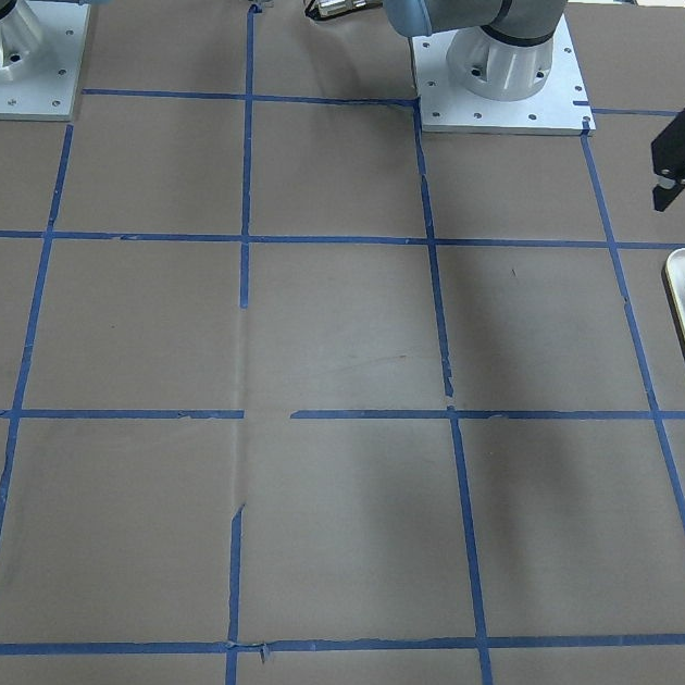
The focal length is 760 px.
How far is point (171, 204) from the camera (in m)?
0.991
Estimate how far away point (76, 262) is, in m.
0.943
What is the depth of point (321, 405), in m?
0.864
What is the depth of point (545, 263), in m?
0.976
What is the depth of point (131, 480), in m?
0.809
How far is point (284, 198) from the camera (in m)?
1.000
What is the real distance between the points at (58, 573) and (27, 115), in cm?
61.6
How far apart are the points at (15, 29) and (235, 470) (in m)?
0.673
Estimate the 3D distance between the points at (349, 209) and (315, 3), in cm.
38.3
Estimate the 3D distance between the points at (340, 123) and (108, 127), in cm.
32.5
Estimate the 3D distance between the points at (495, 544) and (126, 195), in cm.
62.0
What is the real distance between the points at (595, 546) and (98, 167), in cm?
76.2
